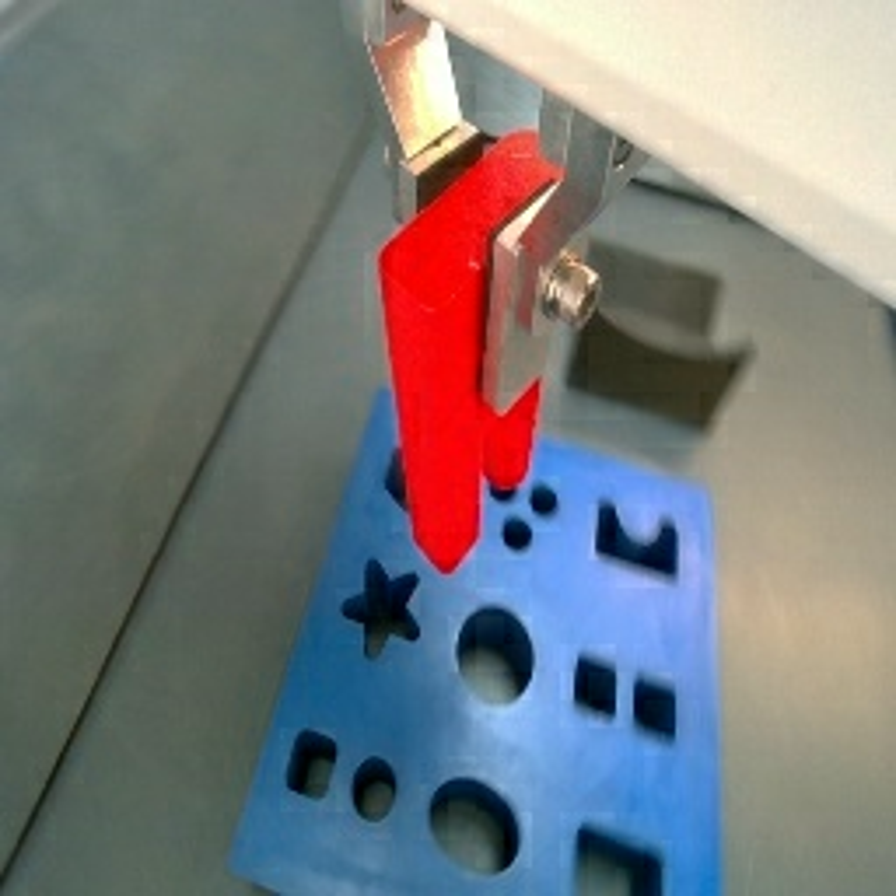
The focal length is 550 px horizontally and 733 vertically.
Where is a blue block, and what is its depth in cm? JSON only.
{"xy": [593, 582], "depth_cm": 32.6}
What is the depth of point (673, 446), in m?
0.433
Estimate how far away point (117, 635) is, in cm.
34.3
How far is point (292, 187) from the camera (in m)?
0.507
